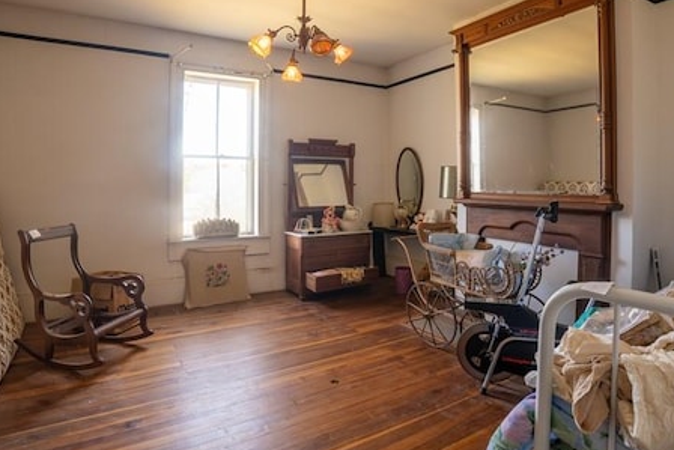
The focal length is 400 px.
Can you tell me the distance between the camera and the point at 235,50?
4202 millimetres

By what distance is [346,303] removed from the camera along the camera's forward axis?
4.31m

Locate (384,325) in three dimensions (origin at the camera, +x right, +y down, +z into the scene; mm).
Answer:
(420, 884, 3638)

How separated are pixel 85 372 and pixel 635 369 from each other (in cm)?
305

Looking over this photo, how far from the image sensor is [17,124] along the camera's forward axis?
3.39m

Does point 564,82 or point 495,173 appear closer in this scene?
point 564,82

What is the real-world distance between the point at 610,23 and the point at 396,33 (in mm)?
1951

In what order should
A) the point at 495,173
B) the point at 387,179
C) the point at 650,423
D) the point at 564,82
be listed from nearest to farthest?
the point at 650,423, the point at 564,82, the point at 495,173, the point at 387,179

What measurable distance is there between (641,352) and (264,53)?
232cm

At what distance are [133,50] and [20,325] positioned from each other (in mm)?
2650

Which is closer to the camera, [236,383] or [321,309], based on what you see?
[236,383]

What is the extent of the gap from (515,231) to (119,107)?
385 cm

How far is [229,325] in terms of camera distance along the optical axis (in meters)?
3.61

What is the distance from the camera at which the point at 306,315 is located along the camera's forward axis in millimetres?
3902

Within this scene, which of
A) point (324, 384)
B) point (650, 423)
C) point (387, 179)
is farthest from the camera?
point (387, 179)

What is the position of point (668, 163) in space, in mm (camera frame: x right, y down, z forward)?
(2349, -448, 2825)

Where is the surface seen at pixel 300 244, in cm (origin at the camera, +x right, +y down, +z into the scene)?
(-41, 20, 436)

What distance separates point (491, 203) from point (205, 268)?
9.47 feet

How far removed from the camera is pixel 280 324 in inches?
144

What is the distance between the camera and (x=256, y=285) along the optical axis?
459cm

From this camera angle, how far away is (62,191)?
3.60 meters

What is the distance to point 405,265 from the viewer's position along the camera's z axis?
4893 mm

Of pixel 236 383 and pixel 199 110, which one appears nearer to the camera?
pixel 236 383
